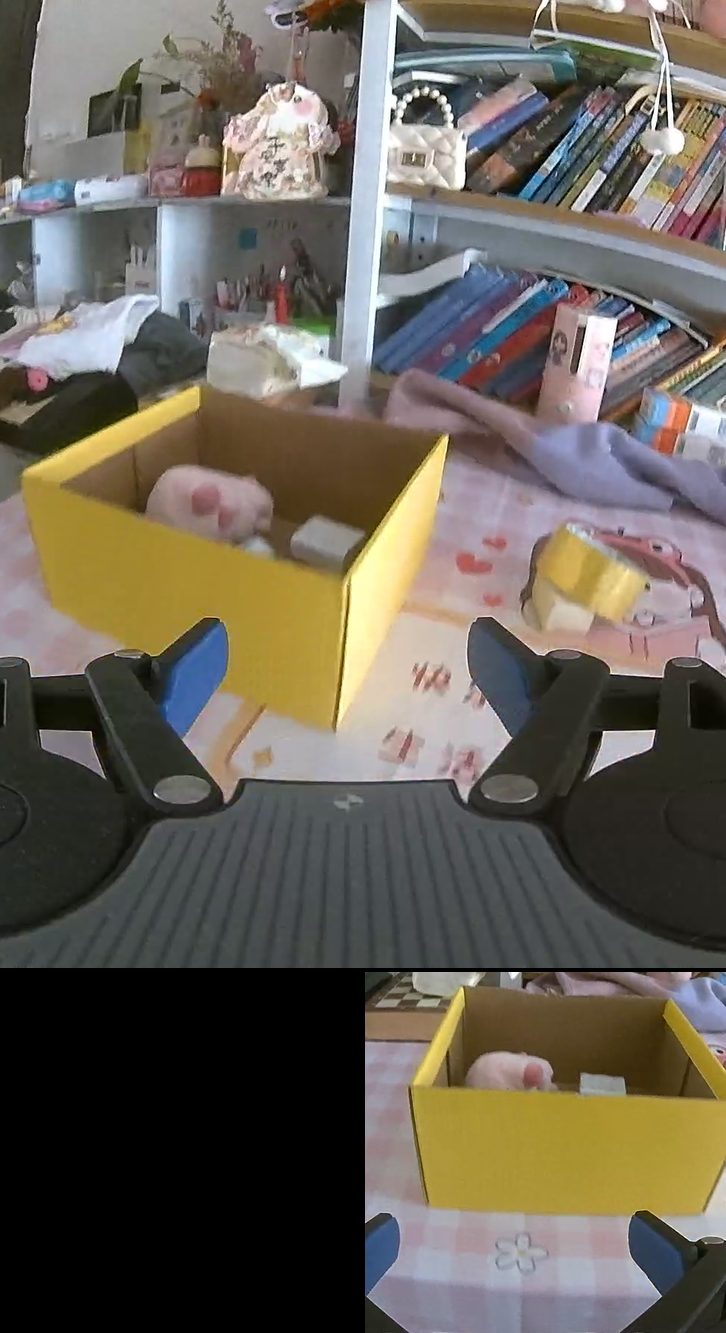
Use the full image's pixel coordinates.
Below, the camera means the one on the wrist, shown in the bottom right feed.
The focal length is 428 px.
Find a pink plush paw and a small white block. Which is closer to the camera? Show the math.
Pink plush paw: at (512, 1071), depth ≈ 38.4 cm
Small white block: at (602, 1084), depth ≈ 45.7 cm
Comparison: 38.4 < 45.7
Closer to the camera: pink plush paw
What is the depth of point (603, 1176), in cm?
31.4
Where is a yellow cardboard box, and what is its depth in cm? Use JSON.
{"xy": [572, 1156], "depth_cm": 30.3}
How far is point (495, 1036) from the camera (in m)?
0.472
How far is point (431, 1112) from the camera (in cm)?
28.6
